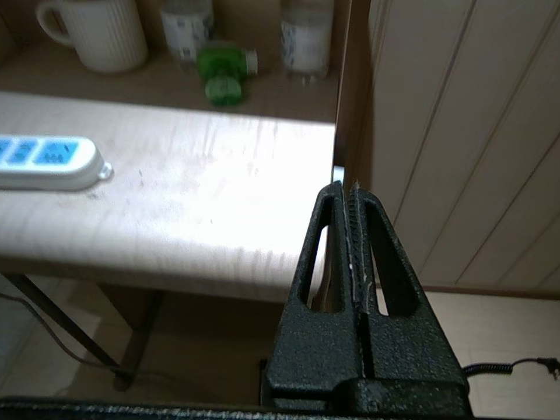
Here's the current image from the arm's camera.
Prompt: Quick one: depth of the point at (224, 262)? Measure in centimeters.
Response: 32.2

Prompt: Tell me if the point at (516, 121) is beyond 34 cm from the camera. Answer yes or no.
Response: yes

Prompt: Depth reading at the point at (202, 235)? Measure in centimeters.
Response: 33.9

